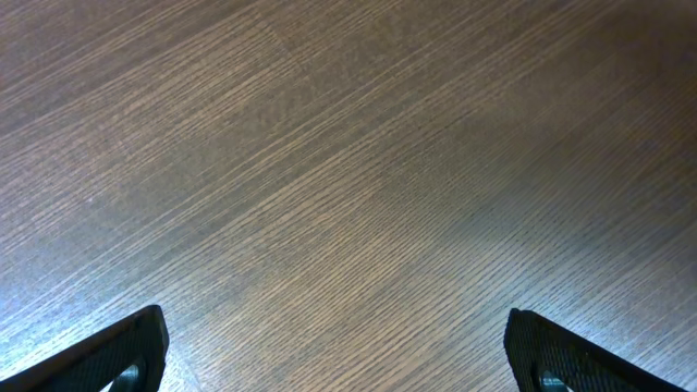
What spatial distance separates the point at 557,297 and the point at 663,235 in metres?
0.088

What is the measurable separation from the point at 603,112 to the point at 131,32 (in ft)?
1.093

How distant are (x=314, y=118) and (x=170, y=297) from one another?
147 millimetres

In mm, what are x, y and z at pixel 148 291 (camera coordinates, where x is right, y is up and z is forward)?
(-123, -60, 219)

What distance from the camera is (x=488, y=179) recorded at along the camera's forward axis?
0.238 m

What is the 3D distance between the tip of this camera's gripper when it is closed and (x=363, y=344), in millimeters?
140

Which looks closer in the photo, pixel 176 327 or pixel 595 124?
pixel 176 327

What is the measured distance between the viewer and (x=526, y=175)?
0.240 metres

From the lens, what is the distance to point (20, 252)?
0.714 ft

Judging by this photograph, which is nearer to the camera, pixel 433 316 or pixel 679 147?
pixel 433 316

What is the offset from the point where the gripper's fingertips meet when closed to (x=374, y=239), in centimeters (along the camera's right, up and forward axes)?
(1.9, 0.6, 13.5)

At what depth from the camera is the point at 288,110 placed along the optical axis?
0.778ft

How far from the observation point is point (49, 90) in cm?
23.0

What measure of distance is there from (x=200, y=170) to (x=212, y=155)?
0.041 ft

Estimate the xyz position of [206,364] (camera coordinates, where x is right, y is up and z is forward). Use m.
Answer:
(-0.085, -0.104, 0.216)

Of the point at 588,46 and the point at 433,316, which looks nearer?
the point at 433,316

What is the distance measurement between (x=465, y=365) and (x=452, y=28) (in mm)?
228

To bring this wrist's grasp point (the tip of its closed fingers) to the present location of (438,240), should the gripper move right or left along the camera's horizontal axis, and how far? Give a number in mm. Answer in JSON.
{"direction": "right", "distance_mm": 61}

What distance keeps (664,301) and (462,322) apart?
13.9cm

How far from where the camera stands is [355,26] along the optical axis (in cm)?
24.7

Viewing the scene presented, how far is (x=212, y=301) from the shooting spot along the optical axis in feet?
0.722

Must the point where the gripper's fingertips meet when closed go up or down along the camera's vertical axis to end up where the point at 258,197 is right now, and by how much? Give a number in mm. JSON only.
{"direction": "up", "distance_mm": 33}

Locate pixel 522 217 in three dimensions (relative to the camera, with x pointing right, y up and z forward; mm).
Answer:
(119, -15, 236)

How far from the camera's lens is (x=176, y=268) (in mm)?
221

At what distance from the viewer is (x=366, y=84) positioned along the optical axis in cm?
24.2
